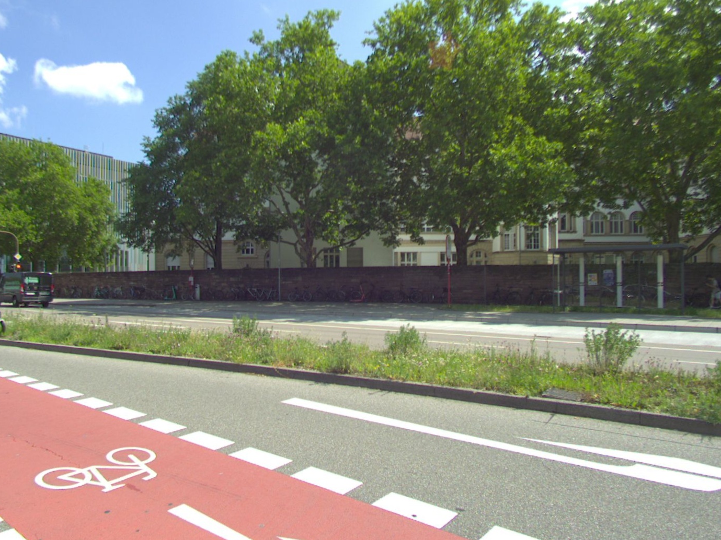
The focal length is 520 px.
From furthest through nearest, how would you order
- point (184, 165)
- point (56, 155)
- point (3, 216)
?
point (56, 155), point (3, 216), point (184, 165)

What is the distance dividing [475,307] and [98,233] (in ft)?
135

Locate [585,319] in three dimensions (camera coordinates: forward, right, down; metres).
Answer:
(19.38, 7.79, 1.68)

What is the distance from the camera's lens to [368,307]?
2927 cm

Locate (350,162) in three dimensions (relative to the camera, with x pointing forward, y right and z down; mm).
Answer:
(26674, -582, -5340)

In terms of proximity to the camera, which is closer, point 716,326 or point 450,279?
point 716,326

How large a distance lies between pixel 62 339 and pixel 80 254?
48493 millimetres

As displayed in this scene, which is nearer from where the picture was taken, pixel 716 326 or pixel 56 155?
pixel 716 326

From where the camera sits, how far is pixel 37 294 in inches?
1202

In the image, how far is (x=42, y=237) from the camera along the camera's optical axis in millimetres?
53519

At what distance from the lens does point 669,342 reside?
47.7 feet

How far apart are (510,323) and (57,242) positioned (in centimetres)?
5278

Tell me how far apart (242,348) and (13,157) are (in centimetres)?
5381

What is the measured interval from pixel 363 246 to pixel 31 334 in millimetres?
35135

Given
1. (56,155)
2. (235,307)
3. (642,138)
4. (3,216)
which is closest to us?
(642,138)

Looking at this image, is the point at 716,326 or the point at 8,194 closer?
the point at 716,326

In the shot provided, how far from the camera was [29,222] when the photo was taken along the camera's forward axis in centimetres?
4462

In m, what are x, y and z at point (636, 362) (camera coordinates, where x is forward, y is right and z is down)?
(6.97, 3.39, 1.12)

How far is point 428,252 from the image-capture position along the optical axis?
60661 mm

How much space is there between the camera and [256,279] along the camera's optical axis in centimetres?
3565

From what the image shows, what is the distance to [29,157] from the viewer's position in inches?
1920

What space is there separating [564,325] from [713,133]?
1169 centimetres

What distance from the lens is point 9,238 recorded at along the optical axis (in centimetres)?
4478
